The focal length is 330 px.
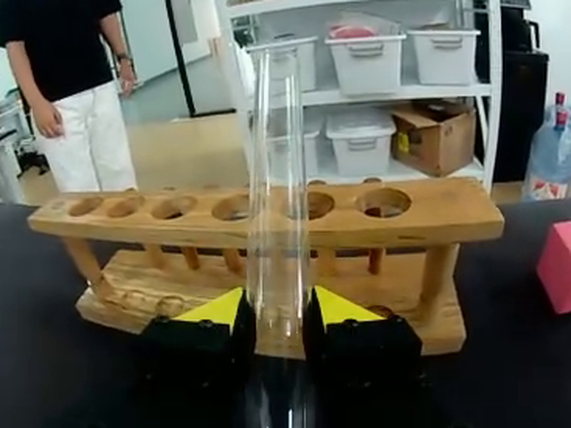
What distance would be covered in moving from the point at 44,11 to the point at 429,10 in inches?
68.97

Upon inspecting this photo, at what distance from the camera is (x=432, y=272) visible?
0.14 meters

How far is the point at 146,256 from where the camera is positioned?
234 mm

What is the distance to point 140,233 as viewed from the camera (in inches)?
5.26

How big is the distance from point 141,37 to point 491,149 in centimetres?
352.1

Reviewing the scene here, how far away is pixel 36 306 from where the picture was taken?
0.21m

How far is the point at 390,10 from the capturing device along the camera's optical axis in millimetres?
1386

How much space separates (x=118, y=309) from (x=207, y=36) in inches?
132.45

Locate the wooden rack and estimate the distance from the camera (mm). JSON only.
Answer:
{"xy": [433, 213], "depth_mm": 110}

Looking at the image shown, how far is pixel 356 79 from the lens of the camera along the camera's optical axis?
1.14 m

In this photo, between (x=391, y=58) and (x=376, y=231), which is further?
(x=391, y=58)

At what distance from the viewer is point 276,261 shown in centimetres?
10.9

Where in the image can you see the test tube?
[278,168]

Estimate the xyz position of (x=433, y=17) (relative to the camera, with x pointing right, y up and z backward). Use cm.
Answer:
(79.0, 101.0, -137.0)

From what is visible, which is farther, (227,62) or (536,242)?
(227,62)

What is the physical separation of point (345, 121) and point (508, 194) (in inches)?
36.69

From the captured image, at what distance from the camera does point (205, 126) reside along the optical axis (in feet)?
10.13

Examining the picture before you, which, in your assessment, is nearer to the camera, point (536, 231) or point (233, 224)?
point (233, 224)

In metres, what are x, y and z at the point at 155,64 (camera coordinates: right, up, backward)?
(-1.470, 1.641, -3.194)
